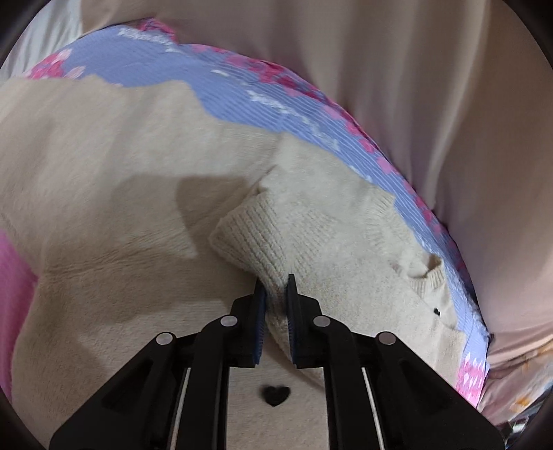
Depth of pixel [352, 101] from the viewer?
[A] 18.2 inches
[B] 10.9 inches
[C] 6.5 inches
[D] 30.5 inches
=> B
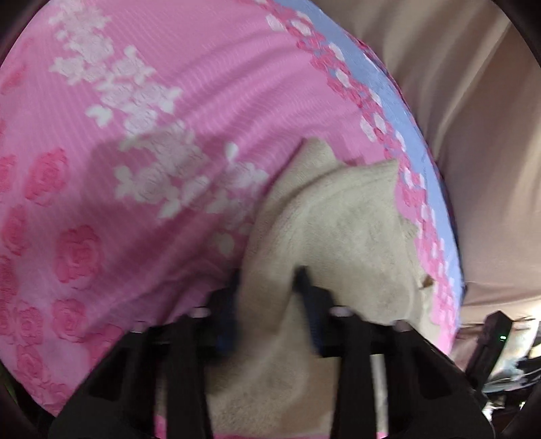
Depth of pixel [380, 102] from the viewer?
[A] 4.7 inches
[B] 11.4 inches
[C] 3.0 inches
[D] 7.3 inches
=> B
